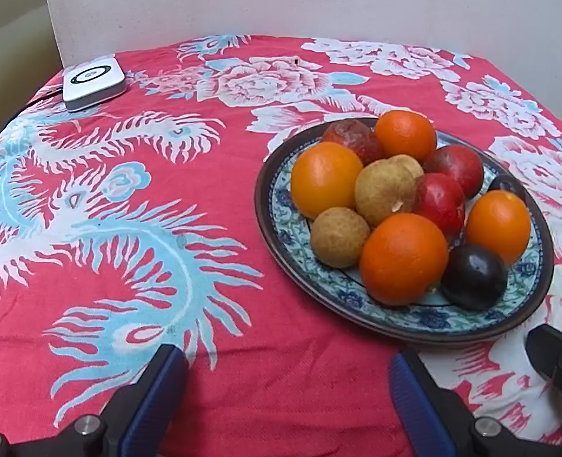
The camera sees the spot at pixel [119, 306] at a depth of 5.4 inches.
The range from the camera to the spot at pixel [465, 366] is 4.6 inches.
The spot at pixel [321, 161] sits 5.8 inches from the camera.
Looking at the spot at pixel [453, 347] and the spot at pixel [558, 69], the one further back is the spot at pixel [558, 69].
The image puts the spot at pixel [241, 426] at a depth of 4.1 inches.
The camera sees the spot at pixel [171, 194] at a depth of 7.3 inches.
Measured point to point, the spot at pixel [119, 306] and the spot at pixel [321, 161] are 4.1 inches apart.
